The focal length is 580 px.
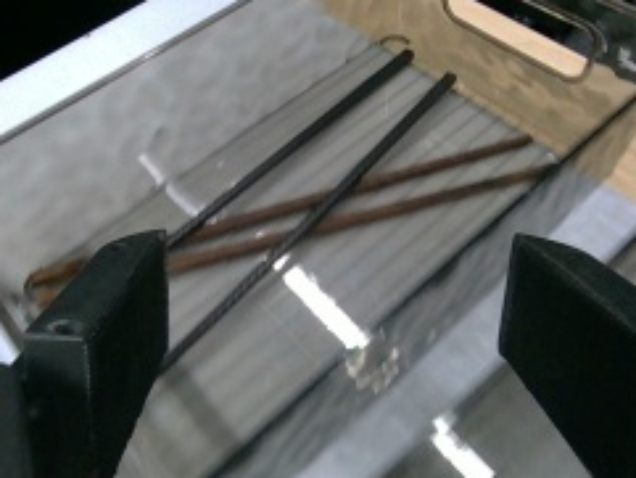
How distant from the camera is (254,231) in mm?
273

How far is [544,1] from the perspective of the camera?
26.2cm

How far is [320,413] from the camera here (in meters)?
0.177

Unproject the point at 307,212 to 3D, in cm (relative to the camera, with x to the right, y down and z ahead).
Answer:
(-0.6, -1.3, 27.9)

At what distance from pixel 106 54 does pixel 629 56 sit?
29.1 cm

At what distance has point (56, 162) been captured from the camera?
23.8 centimetres

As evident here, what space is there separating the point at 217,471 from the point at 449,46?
26.0cm

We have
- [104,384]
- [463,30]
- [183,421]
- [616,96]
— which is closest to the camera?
[104,384]

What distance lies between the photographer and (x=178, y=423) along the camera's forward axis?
226 mm

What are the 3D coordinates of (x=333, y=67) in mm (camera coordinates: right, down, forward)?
(9, -100, 334)

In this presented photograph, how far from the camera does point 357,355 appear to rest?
16.4 cm

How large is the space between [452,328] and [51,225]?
0.184m

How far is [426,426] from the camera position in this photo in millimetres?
222

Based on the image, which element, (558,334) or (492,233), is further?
(492,233)

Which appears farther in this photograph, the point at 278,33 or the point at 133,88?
the point at 278,33

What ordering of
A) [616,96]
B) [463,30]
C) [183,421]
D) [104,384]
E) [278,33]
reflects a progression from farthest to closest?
[463,30] → [278,33] → [616,96] → [183,421] → [104,384]

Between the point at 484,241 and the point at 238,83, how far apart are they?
0.159 metres

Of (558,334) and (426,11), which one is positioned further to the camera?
(426,11)

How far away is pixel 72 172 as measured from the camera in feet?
0.811

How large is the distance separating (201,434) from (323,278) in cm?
8.4

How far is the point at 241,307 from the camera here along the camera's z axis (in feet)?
0.829

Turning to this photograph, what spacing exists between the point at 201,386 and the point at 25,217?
0.107 meters

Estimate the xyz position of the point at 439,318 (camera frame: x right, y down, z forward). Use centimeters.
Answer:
(4.3, 2.8, 21.0)
